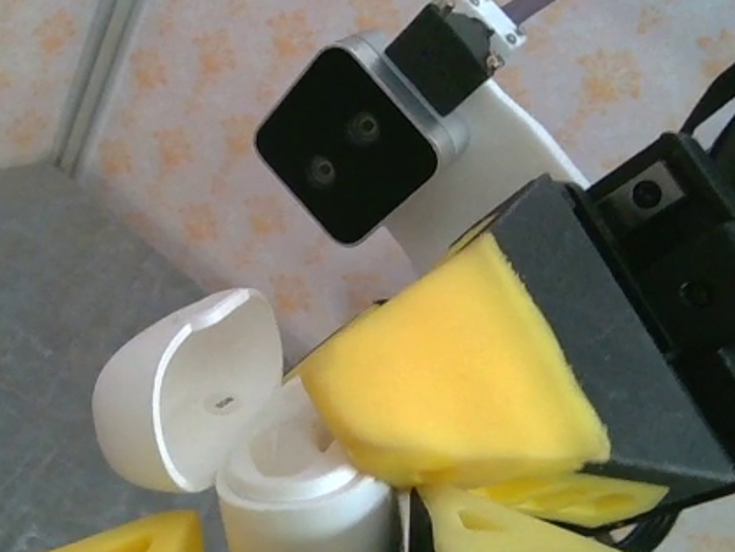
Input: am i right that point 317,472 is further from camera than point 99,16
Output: No
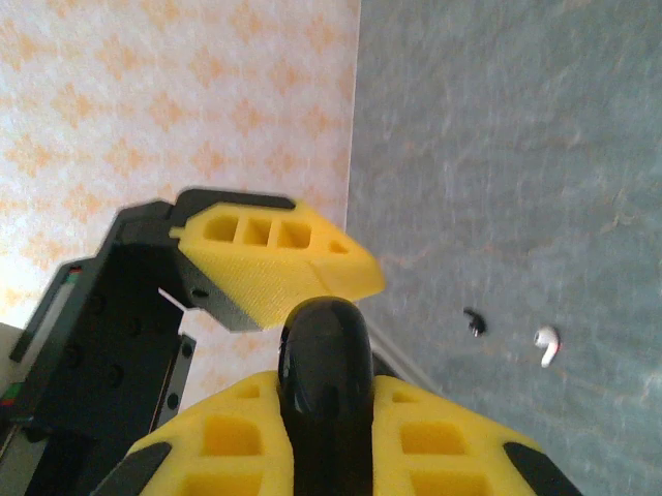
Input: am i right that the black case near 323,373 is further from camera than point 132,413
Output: No
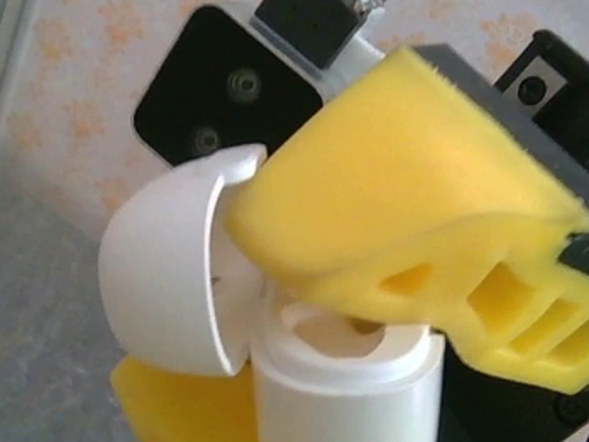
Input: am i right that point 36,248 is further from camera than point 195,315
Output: Yes
